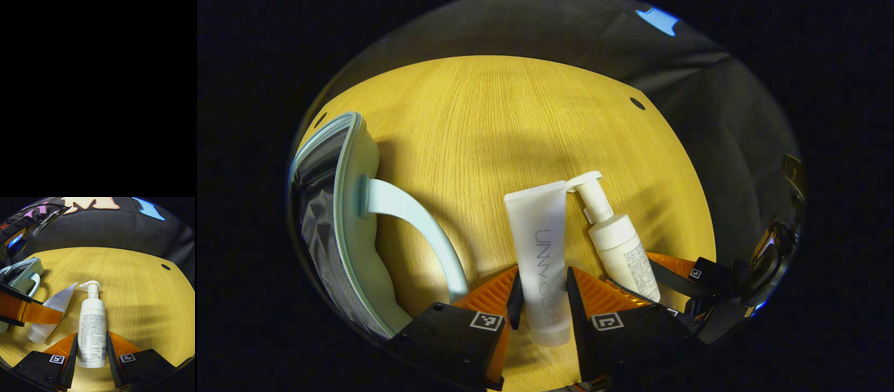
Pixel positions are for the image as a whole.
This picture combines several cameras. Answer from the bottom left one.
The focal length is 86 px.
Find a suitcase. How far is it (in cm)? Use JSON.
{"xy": [27, 275], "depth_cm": 18.6}
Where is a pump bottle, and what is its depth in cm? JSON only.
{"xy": [91, 327], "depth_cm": 11.4}
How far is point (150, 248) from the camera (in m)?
0.360
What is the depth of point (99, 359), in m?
0.084
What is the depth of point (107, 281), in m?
0.233
